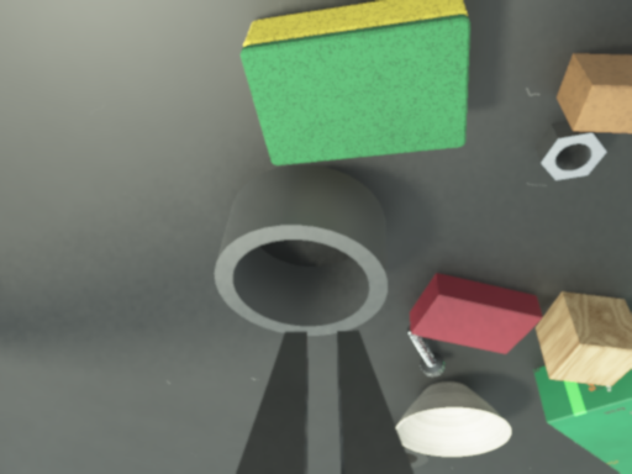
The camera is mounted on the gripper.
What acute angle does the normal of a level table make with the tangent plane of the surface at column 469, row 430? 37 degrees.
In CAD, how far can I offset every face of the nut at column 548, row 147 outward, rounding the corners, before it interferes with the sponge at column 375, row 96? 4.7 cm.
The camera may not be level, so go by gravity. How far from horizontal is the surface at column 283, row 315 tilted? 89 degrees.
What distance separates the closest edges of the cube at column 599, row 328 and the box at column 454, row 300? 1.4 cm.
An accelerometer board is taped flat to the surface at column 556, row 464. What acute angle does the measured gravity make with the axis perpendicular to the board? 0 degrees.
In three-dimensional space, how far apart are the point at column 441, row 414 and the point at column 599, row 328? 18.7 cm.
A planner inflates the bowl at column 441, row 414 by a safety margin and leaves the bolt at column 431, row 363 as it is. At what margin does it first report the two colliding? 2.4 cm.
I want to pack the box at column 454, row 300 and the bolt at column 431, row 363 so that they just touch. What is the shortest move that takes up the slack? 0.4 cm.
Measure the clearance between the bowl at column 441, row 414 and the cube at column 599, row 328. 6.9 cm.
